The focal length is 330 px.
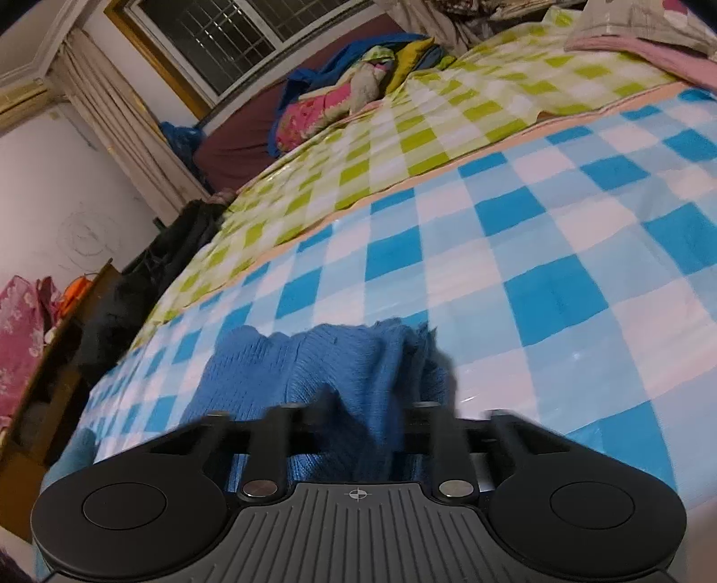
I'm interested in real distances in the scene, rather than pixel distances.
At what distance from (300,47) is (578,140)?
2.069 m

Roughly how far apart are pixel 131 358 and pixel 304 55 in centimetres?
196.1

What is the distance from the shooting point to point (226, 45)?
1722 mm

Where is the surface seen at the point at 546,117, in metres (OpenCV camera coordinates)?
(0.238, -0.244, 0.327)

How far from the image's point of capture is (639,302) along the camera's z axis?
13.8 cm

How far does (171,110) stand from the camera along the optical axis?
187.4 centimetres

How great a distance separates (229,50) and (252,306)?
96.17 inches

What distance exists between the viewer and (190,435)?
7.3 centimetres

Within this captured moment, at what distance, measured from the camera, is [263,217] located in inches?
25.06

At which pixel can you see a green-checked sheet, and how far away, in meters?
(403, 133), 0.523 meters

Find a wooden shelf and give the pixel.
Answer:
[49,395]

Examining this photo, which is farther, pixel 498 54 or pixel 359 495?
pixel 498 54

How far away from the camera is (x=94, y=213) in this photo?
5.758 feet

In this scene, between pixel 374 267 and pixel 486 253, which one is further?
pixel 374 267

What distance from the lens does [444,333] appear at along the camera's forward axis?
0.712 feet

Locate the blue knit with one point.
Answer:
[358,358]

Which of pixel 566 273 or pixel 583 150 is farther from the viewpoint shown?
pixel 583 150

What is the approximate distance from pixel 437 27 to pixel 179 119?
1.872 m

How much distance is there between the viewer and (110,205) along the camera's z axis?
74.19 inches

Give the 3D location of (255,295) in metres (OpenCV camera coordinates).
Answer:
(-0.136, -0.018, 0.422)
